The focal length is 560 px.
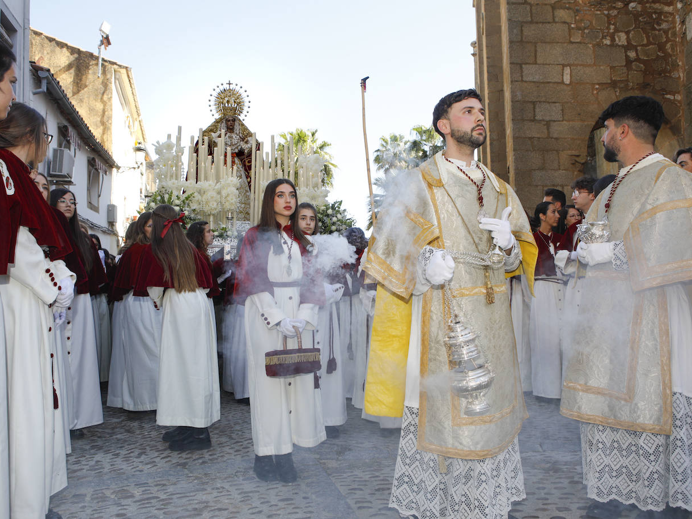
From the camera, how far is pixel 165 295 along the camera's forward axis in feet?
15.0

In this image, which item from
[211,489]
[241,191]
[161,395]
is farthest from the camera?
[241,191]

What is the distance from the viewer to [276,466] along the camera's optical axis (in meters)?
3.58

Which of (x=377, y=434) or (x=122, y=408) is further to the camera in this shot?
(x=122, y=408)

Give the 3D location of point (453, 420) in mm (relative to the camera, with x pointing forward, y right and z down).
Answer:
(2472, 475, 711)

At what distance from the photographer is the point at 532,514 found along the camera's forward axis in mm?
2863

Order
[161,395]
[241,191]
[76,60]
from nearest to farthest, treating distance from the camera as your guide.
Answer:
[161,395] < [241,191] < [76,60]

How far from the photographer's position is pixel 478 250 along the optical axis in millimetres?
2674

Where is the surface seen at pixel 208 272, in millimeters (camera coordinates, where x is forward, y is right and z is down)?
(4797, -1180, 110)

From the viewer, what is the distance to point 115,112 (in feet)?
79.2

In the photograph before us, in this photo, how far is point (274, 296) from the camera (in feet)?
12.2

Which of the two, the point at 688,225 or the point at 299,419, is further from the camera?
the point at 299,419

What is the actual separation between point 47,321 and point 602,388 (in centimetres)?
277

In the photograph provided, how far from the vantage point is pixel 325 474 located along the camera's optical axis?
364 cm

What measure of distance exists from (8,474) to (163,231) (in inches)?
101

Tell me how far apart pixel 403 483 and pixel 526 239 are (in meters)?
1.35

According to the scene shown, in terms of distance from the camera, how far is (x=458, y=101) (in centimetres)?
278

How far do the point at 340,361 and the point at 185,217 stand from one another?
2577mm

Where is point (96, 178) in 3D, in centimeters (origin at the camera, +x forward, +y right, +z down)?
(2119, -949, -307)

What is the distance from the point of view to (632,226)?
291cm

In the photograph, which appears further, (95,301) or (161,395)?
(95,301)

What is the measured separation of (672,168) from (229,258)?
4788 millimetres

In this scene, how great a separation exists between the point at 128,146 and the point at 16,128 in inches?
1094
